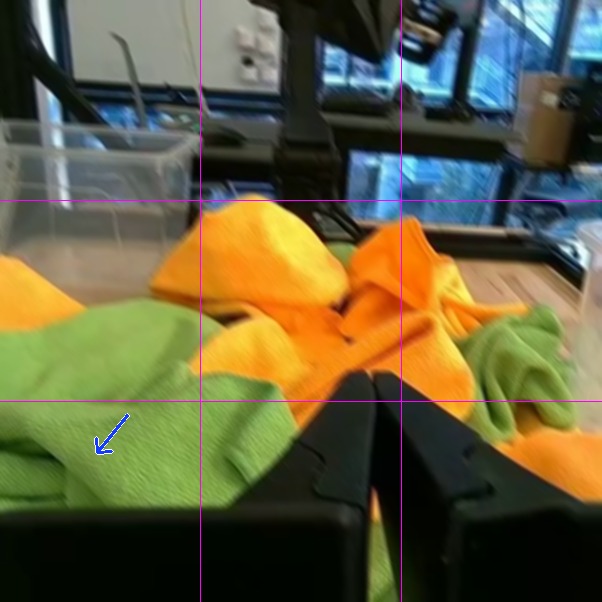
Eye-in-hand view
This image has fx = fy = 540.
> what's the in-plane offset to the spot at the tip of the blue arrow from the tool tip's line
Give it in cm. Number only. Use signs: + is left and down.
8.9, 5.9
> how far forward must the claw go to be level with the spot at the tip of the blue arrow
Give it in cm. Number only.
6.1
